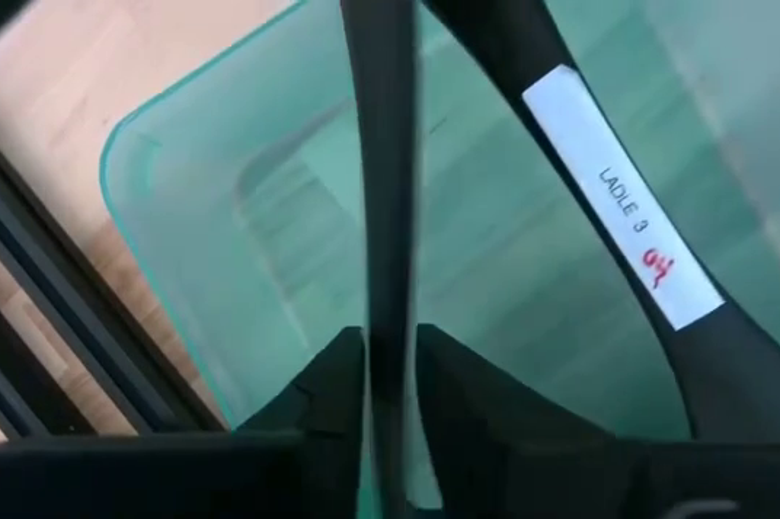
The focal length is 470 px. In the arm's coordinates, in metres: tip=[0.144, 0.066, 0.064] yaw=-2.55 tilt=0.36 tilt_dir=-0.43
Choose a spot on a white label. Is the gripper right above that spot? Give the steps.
White label: pixel (622, 218)
Spot straight below the gripper: (417, 302)
Error right in the picture: about 0.053 m
Error up in the picture: about 0.030 m
Picture right, in the arm's axes = (cos(yaw), sin(yaw)) = (cos(-2.55), sin(-2.55)) = (-0.830, -0.558)
Picture up, in the arm's axes = (-sin(yaw), cos(yaw)) = (0.558, -0.830)
Move = error right * picture right + error up * picture up = 0.053 * (-0.830, -0.558) + 0.030 * (0.558, -0.830) = (-0.027, -0.054) m
Target = tip + move = (0.144, 0.066) + (-0.027, -0.054) = (0.117, 0.012) m
Length of the move = sqrt((-0.027)^2 + (-0.054)^2) = 0.060 m
Lined up (within 0.02 m)? 0.060 >= 0.02, so no
